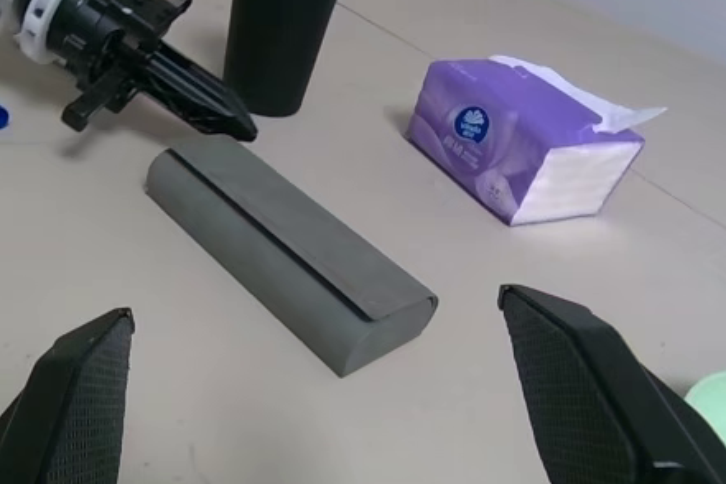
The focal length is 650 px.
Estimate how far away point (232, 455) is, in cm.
23.8
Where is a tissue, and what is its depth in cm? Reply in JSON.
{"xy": [537, 147], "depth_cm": 39.0}
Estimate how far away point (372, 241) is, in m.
0.372
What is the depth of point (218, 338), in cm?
28.5
